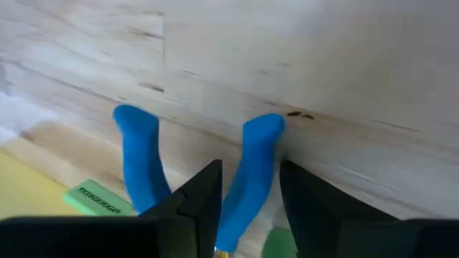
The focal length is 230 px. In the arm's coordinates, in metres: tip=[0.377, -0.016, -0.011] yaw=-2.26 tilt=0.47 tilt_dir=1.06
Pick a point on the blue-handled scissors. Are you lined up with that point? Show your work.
Blue-handled scissors: pixel (247, 178)
Going straight down, the gripper lands at: (252, 169)
Offset right in the image: about 0.002 m
Offset up in the image: about 0.003 m
Image right, in the arm's axes = (cos(yaw), sin(yaw)) = (cos(-2.26), sin(-2.26)) = (-0.636, -0.772)
Image up, in the arm's axes = (-sin(yaw), cos(yaw)) = (0.772, -0.636)
Move = offset right * image right + offset up * image up = 0.002 * (-0.636, -0.772) + 0.003 * (0.772, -0.636) = (0.001, -0.003) m
New position = tip + move = (0.377, -0.016) + (0.001, -0.003) = (0.378, -0.019) m
Length of the move = sqrt(0.001^2 + (-0.003)^2) = 0.003 m
Lined up (within 0.02 m)? 0.003 < 0.02, so yes
